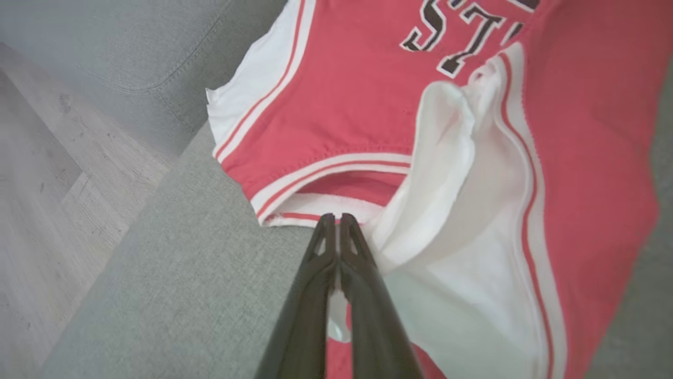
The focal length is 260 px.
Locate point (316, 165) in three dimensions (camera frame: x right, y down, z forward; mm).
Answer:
(-12, -22, 155)

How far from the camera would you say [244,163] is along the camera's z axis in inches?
7.07

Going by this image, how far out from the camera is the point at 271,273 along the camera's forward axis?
0.154 metres

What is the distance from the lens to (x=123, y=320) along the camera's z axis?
0.182 meters

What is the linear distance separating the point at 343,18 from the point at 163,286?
0.773 feet

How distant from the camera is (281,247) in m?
0.157

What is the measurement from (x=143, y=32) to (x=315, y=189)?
0.345m

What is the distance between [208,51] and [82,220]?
0.763 meters

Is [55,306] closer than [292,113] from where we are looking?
No

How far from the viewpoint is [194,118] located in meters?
0.338

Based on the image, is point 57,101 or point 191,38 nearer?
point 191,38

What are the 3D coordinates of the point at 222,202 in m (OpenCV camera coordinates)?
(-0.081, 0.001, 0.182)

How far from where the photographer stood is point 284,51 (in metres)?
0.210

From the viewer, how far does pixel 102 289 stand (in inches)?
8.34

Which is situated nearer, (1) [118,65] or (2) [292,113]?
(2) [292,113]

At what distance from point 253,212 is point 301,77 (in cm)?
10.4

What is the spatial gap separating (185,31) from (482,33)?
1.088 ft

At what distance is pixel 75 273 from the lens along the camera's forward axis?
0.690m

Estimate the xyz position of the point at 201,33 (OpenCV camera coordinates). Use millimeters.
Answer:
(-167, -207, 308)

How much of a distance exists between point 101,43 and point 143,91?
111mm

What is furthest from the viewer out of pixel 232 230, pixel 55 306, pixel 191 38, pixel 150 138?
pixel 55 306

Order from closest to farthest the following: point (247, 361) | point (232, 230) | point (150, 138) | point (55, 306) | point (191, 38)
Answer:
point (247, 361) < point (232, 230) < point (191, 38) < point (150, 138) < point (55, 306)

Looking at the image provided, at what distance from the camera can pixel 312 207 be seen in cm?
15.5
